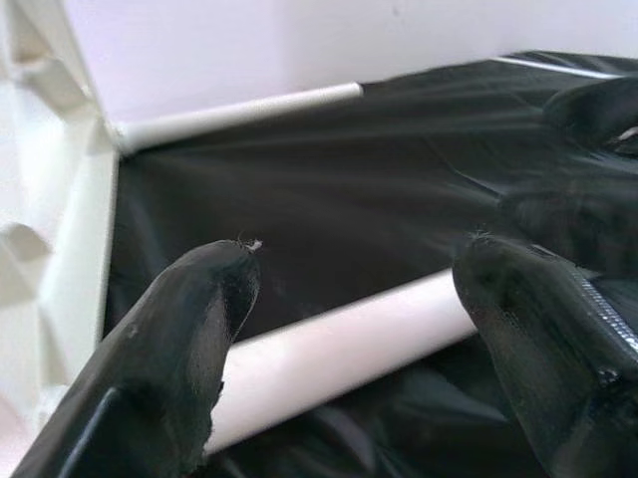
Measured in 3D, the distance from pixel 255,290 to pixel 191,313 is 0.030 m.
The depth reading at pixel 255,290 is 0.095 m.
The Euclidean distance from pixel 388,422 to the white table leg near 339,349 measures 0.042 m.
